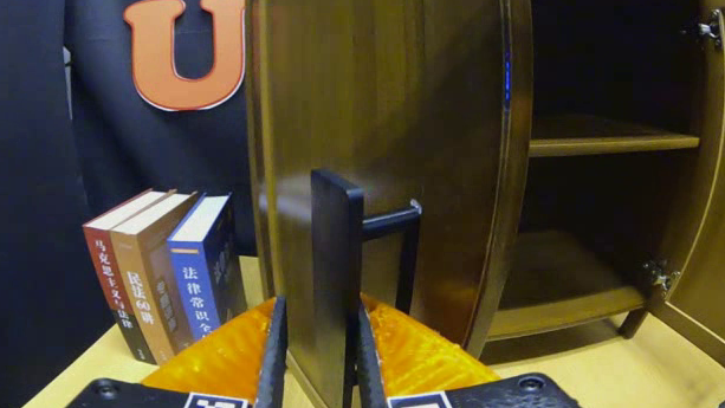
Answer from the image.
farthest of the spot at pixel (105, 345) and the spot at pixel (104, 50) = spot at pixel (104, 50)
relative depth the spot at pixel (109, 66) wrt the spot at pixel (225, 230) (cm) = 18.0
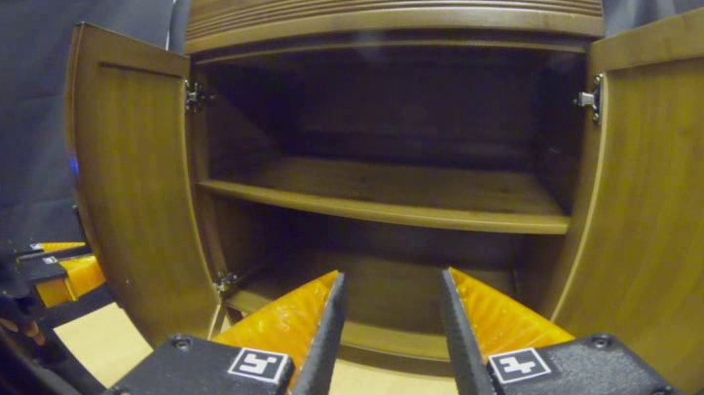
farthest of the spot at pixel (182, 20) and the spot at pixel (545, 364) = spot at pixel (182, 20)
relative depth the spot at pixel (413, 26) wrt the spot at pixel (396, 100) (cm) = -8.5
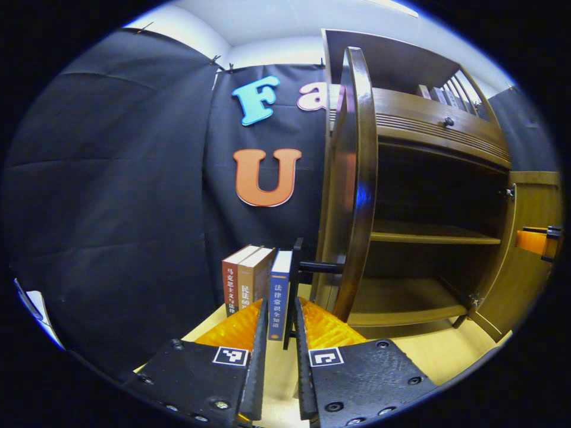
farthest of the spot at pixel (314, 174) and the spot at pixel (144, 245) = spot at pixel (314, 174)
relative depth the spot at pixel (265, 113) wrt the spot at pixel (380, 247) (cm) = 18.0
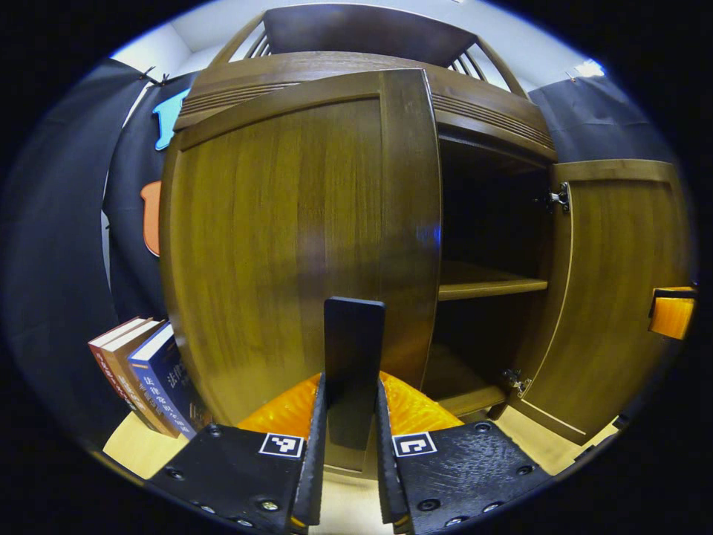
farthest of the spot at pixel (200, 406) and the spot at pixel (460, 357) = spot at pixel (460, 357)
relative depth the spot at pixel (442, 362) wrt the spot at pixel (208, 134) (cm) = 34.2
